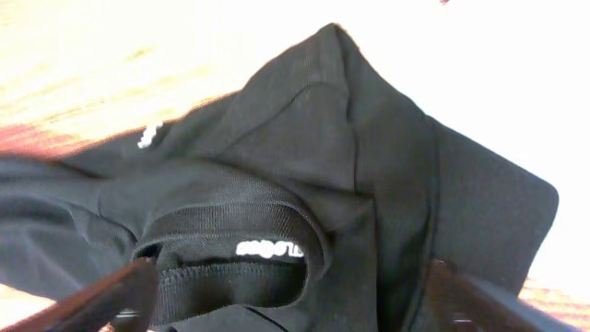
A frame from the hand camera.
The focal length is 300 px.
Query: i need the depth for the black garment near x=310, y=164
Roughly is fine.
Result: From where the picture was taken, the black garment near x=310, y=164 is about 18 cm away.
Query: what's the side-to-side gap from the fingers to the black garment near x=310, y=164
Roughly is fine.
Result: The left-right offset of the black garment near x=310, y=164 with respect to the end effector is 1 cm to the right.
